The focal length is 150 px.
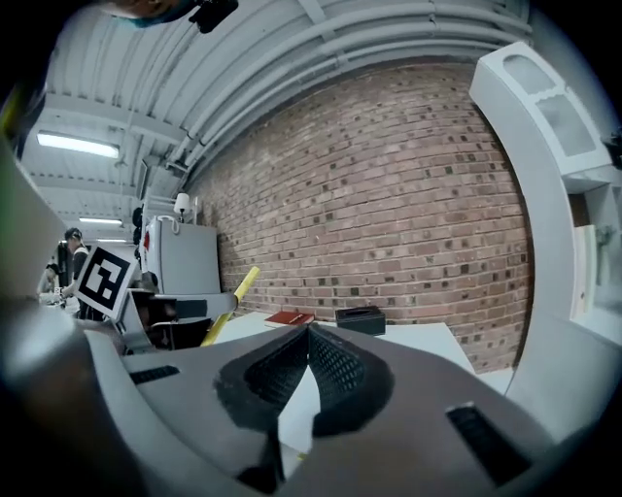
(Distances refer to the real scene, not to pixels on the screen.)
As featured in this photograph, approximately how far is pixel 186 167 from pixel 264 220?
1.641 meters

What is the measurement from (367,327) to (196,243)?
1.297 m

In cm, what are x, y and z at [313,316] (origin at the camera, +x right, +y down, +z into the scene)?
(1.4, 38.4, 79.3)

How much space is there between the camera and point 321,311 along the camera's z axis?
0.783 metres

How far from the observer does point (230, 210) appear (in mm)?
1191

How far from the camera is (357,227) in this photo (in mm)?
701

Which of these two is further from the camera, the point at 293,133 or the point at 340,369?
the point at 293,133

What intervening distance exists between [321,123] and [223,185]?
3.576 feet

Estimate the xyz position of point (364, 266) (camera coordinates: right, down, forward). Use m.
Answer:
(0.260, 0.081, 0.682)

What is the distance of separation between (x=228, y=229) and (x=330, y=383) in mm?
1371

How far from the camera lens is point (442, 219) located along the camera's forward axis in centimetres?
51.6

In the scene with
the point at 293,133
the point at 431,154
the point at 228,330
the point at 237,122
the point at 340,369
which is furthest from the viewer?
the point at 237,122

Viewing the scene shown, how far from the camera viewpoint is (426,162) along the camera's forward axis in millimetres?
535

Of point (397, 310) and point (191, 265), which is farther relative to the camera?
point (191, 265)

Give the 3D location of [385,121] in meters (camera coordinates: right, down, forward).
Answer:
(0.413, -0.712, 0.610)

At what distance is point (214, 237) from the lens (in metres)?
1.156

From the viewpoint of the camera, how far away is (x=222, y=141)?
4.412 ft

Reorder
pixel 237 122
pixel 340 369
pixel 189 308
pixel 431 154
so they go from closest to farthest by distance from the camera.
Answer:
pixel 340 369 < pixel 189 308 < pixel 431 154 < pixel 237 122

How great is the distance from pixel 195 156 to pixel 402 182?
6.818 feet

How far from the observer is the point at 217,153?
142.6 centimetres

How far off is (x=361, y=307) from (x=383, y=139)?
34.68 inches

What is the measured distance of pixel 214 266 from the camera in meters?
1.132
